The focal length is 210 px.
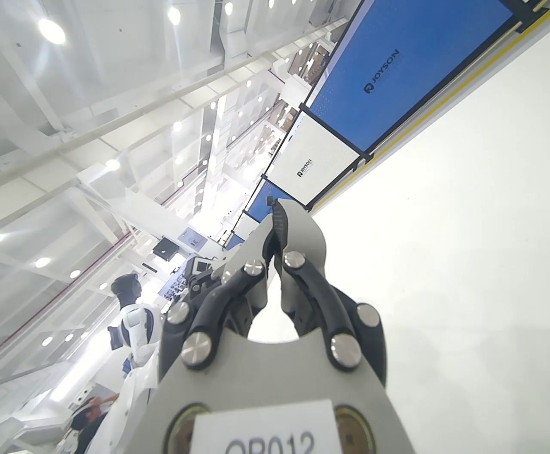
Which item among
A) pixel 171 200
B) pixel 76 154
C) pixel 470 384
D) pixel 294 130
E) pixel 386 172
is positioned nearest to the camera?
pixel 470 384

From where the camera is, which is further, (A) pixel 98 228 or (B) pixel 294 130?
(A) pixel 98 228

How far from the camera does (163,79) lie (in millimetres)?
5475

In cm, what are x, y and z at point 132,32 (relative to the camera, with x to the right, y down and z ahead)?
(-337.2, -422.5, 431.8)

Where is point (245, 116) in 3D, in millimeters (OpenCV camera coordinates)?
(-1357, -4123, 7922)

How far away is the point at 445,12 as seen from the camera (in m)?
1.392

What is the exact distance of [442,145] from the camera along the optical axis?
34.8 centimetres

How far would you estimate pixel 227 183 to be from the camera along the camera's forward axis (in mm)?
7917

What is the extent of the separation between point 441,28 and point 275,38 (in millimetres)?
8383

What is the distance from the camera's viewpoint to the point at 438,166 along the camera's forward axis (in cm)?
32.6

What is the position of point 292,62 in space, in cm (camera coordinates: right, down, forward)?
(57.0, -658.9, 821.8)

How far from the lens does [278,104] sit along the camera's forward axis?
26.701 ft

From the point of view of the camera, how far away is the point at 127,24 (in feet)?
13.656

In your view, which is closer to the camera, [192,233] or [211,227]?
[192,233]

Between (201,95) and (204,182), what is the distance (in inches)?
122.32

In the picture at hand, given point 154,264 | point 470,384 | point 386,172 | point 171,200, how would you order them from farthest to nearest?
1. point 171,200
2. point 154,264
3. point 386,172
4. point 470,384

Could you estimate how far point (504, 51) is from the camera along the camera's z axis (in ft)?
4.210

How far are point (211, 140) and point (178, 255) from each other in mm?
4660

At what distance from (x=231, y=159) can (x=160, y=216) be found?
3.868 metres

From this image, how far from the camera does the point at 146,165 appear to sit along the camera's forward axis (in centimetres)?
590.0

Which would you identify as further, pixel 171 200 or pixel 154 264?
pixel 171 200

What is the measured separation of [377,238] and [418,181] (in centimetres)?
12.6

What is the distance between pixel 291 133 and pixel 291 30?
8347 mm
